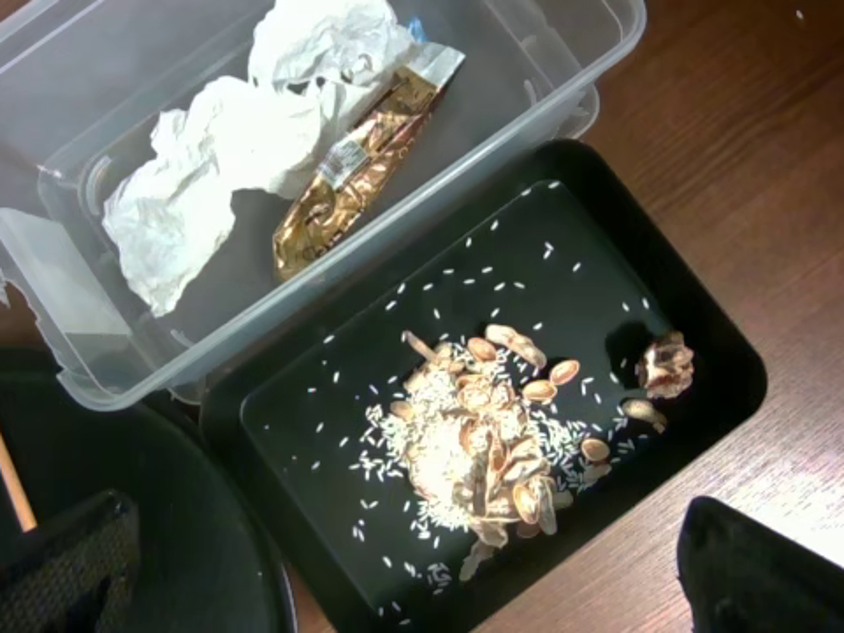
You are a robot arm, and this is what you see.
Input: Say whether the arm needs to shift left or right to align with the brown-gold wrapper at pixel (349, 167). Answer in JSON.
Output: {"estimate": "left"}
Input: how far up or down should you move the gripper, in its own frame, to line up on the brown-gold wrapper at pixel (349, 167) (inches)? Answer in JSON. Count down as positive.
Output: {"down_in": -0.4}
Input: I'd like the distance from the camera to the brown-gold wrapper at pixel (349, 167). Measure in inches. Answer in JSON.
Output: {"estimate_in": 13.3}
